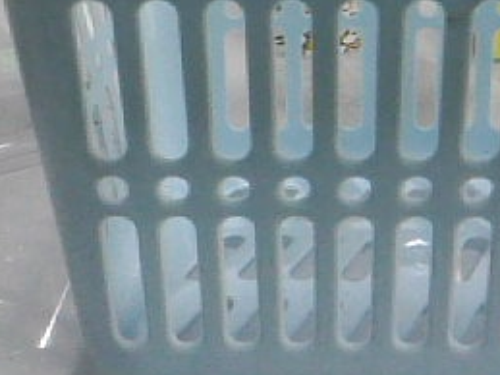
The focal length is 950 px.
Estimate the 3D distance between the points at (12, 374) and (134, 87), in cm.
14.3
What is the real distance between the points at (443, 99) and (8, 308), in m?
0.22
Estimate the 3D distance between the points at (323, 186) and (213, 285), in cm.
5.3
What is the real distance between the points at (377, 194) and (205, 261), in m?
0.06
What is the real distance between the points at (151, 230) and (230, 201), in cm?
2.8
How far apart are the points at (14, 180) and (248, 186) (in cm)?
24.1
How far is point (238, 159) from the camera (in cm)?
29.3
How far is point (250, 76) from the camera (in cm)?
28.0
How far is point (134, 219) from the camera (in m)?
0.30
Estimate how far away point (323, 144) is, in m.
0.29
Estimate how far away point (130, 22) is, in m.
0.27
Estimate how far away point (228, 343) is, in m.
0.33
